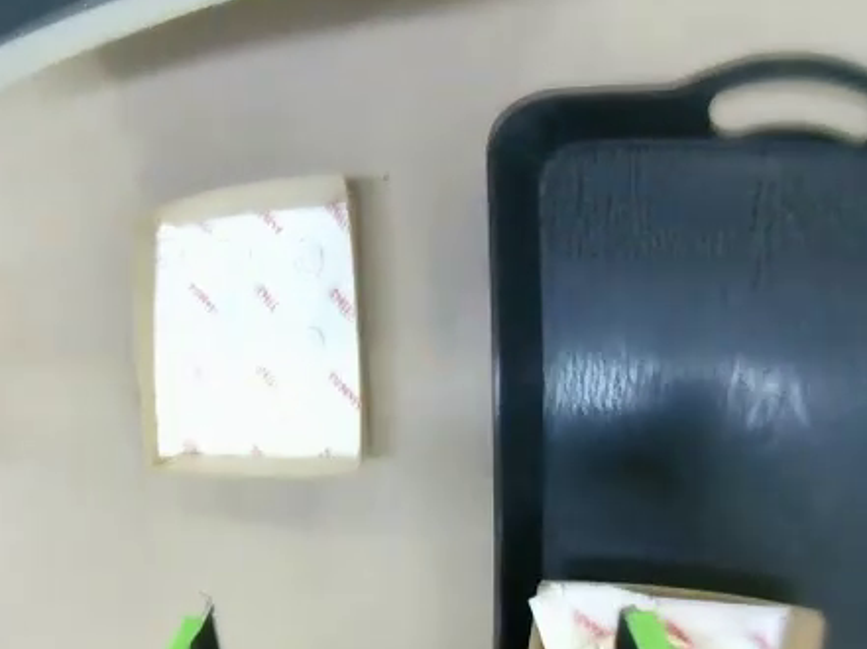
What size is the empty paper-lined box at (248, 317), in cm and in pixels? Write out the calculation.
Real span ~ 16.3 cm
Endpoints: (240, 185), (259, 475)
Span in the image = sqrt((259 - 240)**2 + (475 - 185)**2) = 291 px
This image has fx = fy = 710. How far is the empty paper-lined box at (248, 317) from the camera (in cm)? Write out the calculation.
Distance from the camera = focal length * real span / span in the image = 710 * 16.3 / 291 = 39.8 cm
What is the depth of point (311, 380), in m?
0.374
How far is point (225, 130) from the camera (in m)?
0.374
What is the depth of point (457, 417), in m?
0.352
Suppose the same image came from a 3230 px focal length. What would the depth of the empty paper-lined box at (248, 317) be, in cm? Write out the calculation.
Distance from the camera = focal length * real span / span in the image = 3230 * 16.3 / 291 = 180.9 cm
